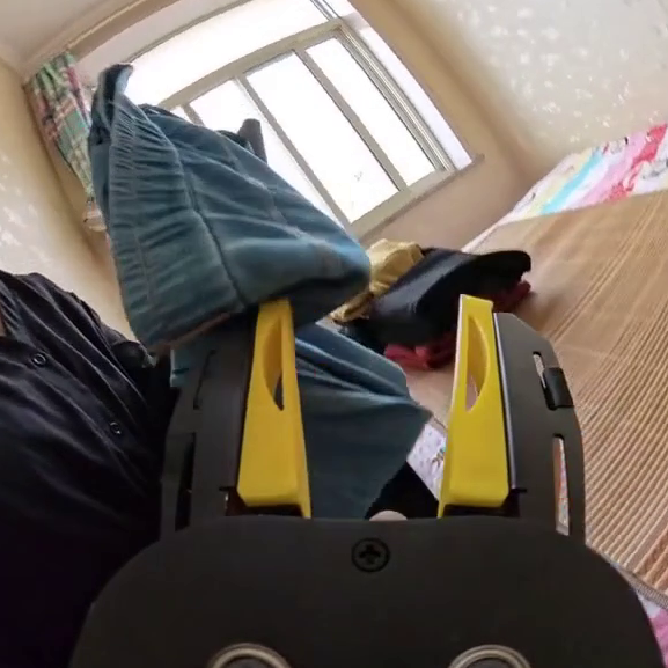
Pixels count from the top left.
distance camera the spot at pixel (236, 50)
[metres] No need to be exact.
It's 1.66 m away.
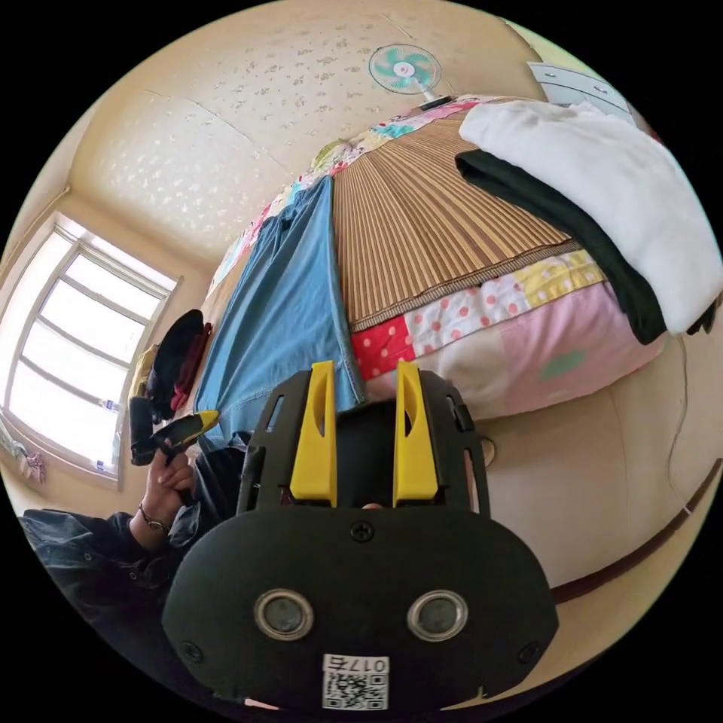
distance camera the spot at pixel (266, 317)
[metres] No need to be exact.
It's 0.41 m away.
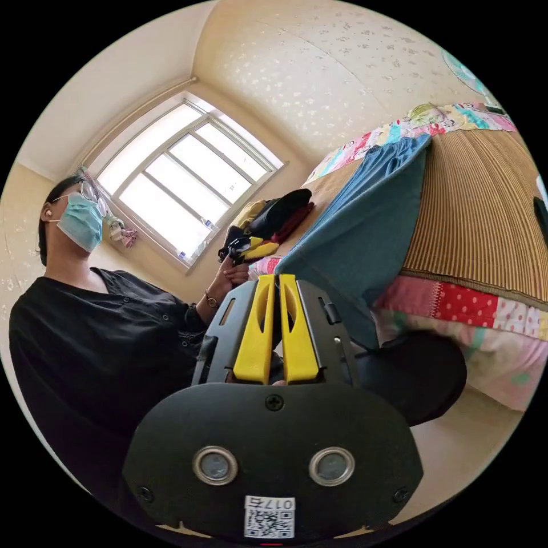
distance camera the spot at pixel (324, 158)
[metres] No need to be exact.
It's 1.57 m away.
